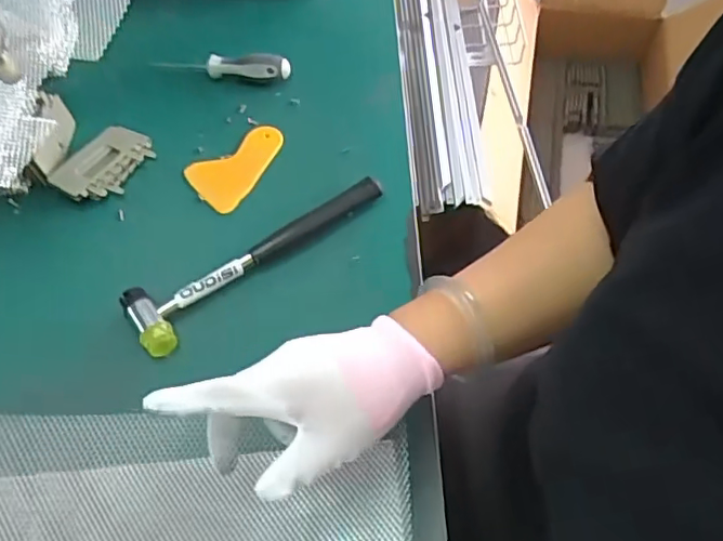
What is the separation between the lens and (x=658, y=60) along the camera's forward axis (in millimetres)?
1288

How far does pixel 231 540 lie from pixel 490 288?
0.236 meters

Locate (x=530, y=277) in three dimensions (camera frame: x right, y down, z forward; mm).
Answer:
(114, 5, 428)

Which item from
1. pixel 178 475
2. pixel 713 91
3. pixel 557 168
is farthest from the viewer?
pixel 557 168

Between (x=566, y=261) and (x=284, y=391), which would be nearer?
(x=284, y=391)

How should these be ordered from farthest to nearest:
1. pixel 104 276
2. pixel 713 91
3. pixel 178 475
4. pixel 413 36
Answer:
pixel 413 36
pixel 104 276
pixel 178 475
pixel 713 91

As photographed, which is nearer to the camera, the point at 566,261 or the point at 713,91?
the point at 713,91

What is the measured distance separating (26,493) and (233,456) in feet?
0.408

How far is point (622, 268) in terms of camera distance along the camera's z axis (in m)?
0.345

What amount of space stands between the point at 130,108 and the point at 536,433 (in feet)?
1.675

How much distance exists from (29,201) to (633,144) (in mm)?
528

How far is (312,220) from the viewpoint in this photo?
0.570m

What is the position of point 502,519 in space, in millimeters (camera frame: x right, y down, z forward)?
(126, 222, 568)

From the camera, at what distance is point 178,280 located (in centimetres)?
59.8

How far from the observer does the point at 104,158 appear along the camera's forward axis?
610 millimetres

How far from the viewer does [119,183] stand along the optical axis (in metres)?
0.608

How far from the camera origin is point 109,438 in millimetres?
409

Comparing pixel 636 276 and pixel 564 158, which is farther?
pixel 564 158

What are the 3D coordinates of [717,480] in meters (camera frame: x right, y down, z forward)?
(0.135, 0.080, 0.243)

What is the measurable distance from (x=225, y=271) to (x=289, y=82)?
0.239m

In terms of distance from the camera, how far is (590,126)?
4.283 feet

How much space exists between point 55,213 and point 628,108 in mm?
1146

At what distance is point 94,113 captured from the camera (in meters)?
0.642
